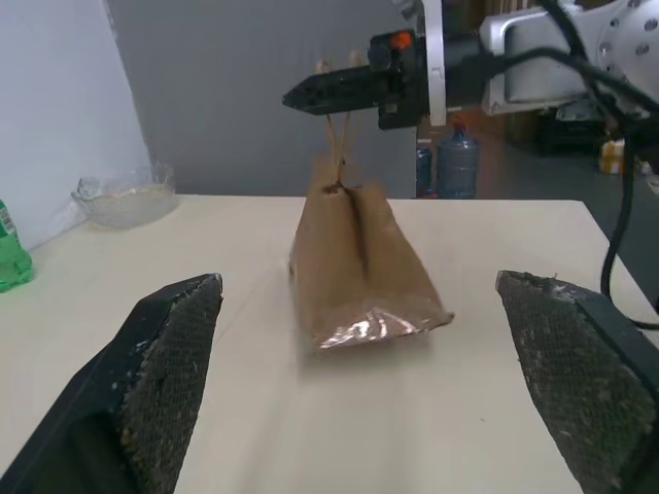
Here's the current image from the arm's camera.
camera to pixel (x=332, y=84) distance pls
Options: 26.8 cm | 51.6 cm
26.8 cm
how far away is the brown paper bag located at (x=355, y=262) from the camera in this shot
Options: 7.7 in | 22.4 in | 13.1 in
13.1 in
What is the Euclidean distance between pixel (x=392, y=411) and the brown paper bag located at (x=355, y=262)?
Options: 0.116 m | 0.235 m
0.116 m
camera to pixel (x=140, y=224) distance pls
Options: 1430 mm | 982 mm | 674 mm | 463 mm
674 mm
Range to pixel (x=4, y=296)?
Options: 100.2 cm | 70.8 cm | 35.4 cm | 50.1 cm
50.1 cm
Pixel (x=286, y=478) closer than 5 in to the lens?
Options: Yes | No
No
